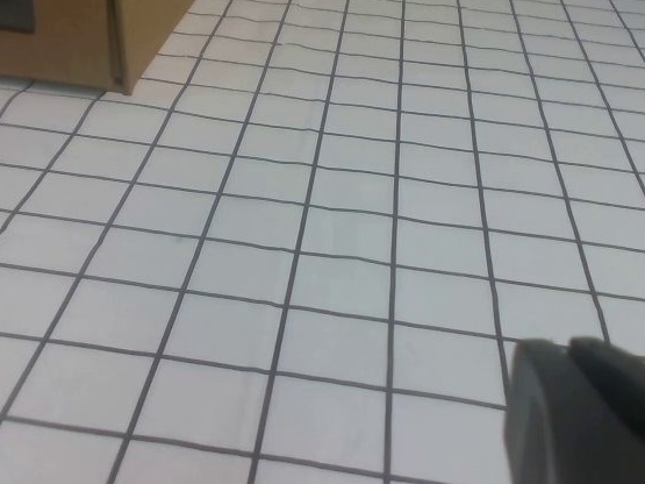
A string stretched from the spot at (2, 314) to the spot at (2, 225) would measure 2.5 in.
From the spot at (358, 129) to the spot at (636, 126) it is 7.3 in.
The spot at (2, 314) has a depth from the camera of 11.6 in.
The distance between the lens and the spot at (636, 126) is 18.5 in.
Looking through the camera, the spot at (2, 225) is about 13.3 in away.
